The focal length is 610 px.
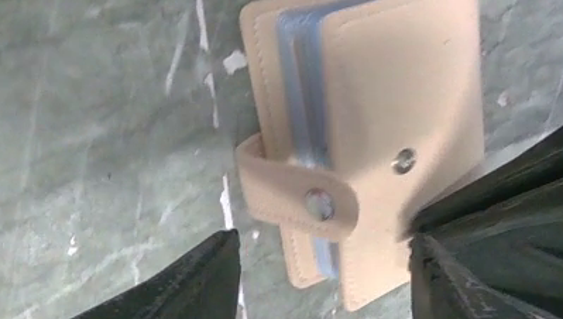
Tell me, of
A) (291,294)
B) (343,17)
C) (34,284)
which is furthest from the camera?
(291,294)

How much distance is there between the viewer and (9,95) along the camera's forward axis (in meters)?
0.174

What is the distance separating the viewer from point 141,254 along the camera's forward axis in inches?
7.96

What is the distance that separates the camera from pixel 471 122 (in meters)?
0.207

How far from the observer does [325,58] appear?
172 millimetres

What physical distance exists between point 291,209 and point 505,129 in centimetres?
10.9

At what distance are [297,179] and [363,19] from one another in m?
0.049

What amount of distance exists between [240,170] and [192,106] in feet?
0.084

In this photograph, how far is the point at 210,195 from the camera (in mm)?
204

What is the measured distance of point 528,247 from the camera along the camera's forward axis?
174mm

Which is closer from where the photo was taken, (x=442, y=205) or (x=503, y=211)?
(x=503, y=211)

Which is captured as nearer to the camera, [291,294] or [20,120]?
[20,120]

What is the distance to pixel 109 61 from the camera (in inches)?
7.10

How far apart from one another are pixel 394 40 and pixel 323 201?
52 mm

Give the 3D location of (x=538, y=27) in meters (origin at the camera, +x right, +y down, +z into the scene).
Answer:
(0.102, -0.052, 0.232)

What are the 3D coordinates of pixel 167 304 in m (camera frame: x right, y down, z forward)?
(-0.018, 0.024, 0.101)

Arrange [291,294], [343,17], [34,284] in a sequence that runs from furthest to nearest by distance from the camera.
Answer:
[291,294] → [34,284] → [343,17]

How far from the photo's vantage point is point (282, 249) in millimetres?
221

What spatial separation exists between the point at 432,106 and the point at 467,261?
0.166ft

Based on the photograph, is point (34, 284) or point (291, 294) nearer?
point (34, 284)

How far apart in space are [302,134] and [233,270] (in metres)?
0.051

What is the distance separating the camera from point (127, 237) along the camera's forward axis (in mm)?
199

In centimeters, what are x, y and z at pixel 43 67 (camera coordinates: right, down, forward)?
(-6.5, -2.5, 17.5)
